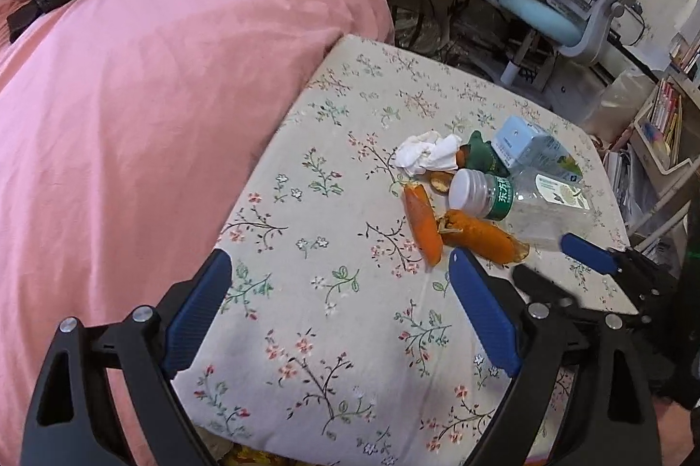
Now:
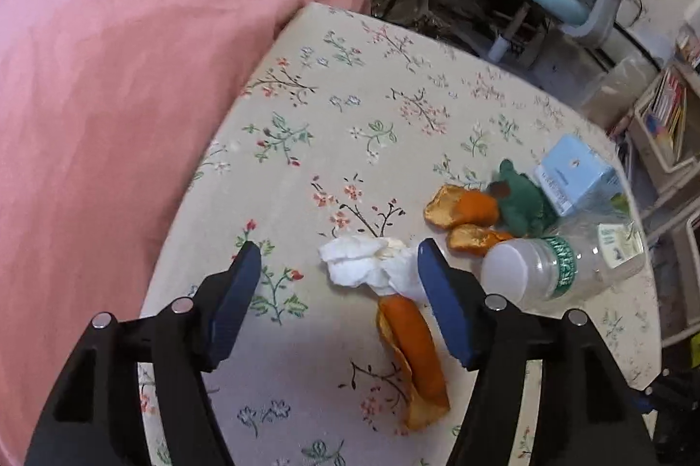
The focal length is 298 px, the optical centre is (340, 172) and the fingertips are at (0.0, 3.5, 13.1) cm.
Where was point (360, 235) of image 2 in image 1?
[374, 161]
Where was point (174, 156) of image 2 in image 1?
[270, 113]
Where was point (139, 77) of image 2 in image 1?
[247, 69]
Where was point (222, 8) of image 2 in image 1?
[293, 35]
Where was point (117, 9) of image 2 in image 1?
[225, 27]
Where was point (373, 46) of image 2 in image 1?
[389, 64]
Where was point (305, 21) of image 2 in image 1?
[344, 47]
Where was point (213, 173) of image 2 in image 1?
[291, 124]
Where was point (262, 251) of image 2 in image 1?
[319, 162]
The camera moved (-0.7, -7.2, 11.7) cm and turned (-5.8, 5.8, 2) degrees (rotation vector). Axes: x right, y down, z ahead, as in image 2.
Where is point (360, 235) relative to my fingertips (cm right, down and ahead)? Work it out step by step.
Match in image 1: (374, 161)
Lens distortion: small
With the camera's turn undone = (374, 161) rotated by (5.8, -5.8, -2) degrees = (343, 130)
Parallax in y = 130 − 235 = -105 px
Pixels from centre = 130 − 172 = -42 px
Depth = (focal length × move down − pixels from centre × move ahead) / parallax = (298 × (-7.2) − (-42) × 11.7) / (-105) = (-2145.6 − (-491.4)) / (-105) = -1654.2 / (-105) = 15.8 cm
Right of the camera = (x − centre x) × depth / focal length = (360 − 340) × 15.8 / 298 = 1.1 cm
Down from the camera = (y − centre y) × depth / focal length = (235 − 172) × 15.8 / 298 = 3.3 cm
From the fingertips = (right, down, depth) − fingertips = (1.1, 3.3, 15.8) − (0.0, 3.5, 13.1) = (1.1, -0.2, 2.7) cm
Between the fingers? no
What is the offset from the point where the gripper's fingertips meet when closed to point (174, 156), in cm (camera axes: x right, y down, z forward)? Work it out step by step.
Match in image 1: (270, 113)
Lens distortion: large, but it has little effect on this depth
With the camera's turn undone = (270, 113) rotated by (5.8, -5.8, -2) degrees = (232, 82)
Parallax in y = 82 − 156 = -74 px
Pixels from centre = 82 − 172 = -90 px
Depth = (focal length × move down − pixels from centre × move ahead) / parallax = (298 × (-7.2) − (-90) × 11.7) / (-74) = (-2145.6 − (-1053)) / (-74) = -1092.6 / (-74) = 14.8 cm
Right of the camera ≈ -9.2 cm
Down from the camera ≈ -0.9 cm
From the fingertips = (right, down, depth) − fingertips = (-9.2, -0.9, 14.8) − (0.0, 3.5, 13.1) = (-9.2, -4.4, 1.7) cm
Between the fingers? no
